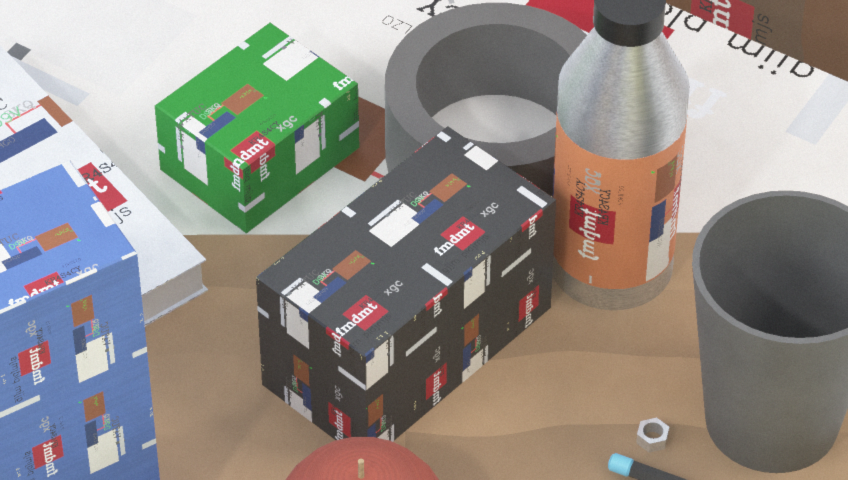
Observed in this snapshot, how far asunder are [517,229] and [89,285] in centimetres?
23.8

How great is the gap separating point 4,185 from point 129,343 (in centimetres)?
24.0

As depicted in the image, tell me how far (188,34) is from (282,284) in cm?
24.5

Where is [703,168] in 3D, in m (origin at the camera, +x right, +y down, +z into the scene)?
(0.132, -0.034, 1.510)

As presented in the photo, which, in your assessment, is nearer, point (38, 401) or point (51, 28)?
point (38, 401)

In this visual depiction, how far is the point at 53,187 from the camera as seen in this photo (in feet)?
4.062

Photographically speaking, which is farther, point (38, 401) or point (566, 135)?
point (566, 135)

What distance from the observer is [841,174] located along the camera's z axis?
59.36 inches

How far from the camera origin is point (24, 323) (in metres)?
1.209

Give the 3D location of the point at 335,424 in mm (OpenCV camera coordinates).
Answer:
(-38, 80, 1391)

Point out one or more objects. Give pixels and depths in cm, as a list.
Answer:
- box [257, 126]: 146.5 cm
- bottle [619, 158]: 137.3 cm

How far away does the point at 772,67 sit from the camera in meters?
1.554

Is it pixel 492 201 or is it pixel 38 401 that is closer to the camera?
pixel 38 401

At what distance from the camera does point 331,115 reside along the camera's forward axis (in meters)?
1.482

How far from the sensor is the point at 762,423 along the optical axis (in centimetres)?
135.8

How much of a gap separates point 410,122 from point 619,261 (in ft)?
0.387

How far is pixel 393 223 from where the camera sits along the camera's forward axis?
4.540ft

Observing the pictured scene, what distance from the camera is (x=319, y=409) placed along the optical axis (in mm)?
1394
